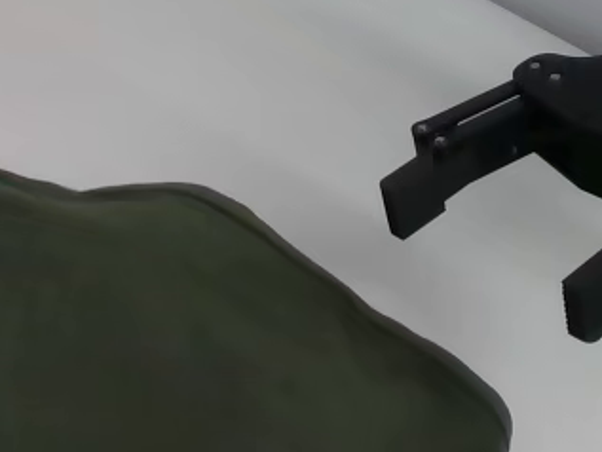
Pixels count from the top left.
[request] Could you estimate how far the point at (506, 327) is from the camera?
[reply] Approximately 49.8 cm.
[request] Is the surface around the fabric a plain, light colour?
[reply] Yes, it's a plain pale grey or white surface.
[request] How far away does the point @ (78, 395) sit from the point where this was shot?
[reply] Approximately 38.1 cm.
[request] Quick one: depth of the point at (545, 430)?
[reply] Approximately 45.6 cm.
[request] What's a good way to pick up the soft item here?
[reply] Pinch its edge and lift gently
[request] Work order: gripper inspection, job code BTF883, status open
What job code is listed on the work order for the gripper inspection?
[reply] The job code listed is BTF883.
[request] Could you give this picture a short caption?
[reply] Robot gripper near dark green cloth
